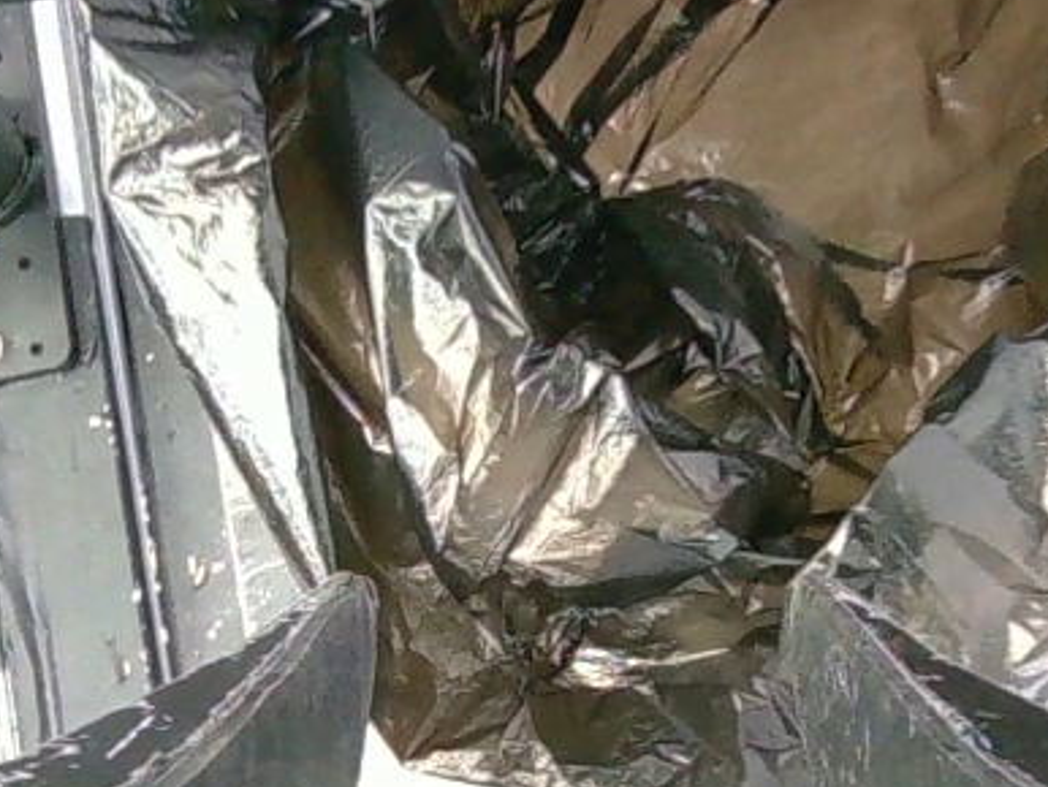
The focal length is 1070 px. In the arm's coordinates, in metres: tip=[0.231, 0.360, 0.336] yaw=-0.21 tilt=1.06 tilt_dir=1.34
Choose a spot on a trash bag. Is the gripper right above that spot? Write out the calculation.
Trash bag: at (647, 145)
Where the gripper would land: (581, 619)
Error right in the picture ≈ 0.027 m
Error up in the picture ≈ 0.172 m
Picture right, in the arm's axes = (cos(yaw), sin(yaw)) = (cos(-0.21), sin(-0.21)) = (0.978, -0.208)
Picture up, in the arm's axes = (-sin(yaw), cos(yaw)) = (0.208, 0.978)
Move = error right * picture right + error up * picture up = 0.027 * (0.978, -0.208) + 0.172 * (0.208, 0.978) = (0.062, 0.163) m
Goal = tip + move = (0.231, 0.360) + (0.062, 0.163) = (0.293, 0.523) m
Length of the move = sqrt(0.062^2 + 0.163^2) = 0.174 m
Lined up (within 0.02 m)? 0.174 >= 0.02, so no
